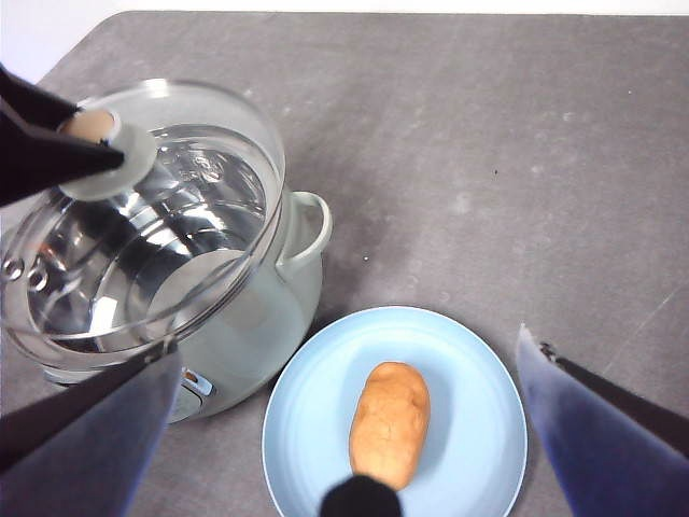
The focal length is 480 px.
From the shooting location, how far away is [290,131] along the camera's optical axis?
2.049 feet

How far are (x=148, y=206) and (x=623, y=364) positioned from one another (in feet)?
1.45

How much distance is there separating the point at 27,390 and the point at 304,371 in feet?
0.96

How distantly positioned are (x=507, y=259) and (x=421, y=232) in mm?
89

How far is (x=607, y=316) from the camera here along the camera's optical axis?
1.327ft

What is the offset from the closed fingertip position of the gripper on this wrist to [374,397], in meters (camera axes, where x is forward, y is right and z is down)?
(0.215, 0.015, 0.075)

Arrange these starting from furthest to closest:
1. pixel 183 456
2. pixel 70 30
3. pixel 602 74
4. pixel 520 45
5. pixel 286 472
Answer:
pixel 70 30 → pixel 520 45 → pixel 602 74 → pixel 183 456 → pixel 286 472

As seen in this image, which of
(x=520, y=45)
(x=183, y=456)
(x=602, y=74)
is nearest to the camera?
(x=183, y=456)

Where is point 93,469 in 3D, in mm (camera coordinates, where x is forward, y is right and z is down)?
(90, -48, 39)

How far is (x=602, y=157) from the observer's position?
49.5 cm

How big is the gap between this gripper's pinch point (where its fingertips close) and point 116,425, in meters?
0.06

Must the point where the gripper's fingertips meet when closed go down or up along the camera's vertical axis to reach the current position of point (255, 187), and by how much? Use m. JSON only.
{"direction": "up", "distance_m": 0.087}

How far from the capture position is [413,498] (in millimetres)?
354

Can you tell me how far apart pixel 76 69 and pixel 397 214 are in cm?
67.8

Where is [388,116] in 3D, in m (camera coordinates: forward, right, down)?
(0.601, 0.043, -0.174)

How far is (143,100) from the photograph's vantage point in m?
0.43

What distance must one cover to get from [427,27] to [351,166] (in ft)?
0.90

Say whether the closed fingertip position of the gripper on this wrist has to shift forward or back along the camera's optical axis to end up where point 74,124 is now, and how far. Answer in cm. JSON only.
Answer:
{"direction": "forward", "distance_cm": 13.0}

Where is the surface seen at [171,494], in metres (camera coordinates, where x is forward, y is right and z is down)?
(0.399, -0.148, 0.195)

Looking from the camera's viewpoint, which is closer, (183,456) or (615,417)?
(615,417)

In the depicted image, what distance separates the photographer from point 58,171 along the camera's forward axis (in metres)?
0.24

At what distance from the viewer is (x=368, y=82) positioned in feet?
2.13

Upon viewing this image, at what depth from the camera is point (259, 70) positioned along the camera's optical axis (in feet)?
2.36

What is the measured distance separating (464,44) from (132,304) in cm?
52.0

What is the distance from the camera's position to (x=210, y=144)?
0.44 m

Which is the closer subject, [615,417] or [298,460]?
[615,417]

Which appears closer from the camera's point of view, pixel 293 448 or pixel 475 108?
pixel 293 448
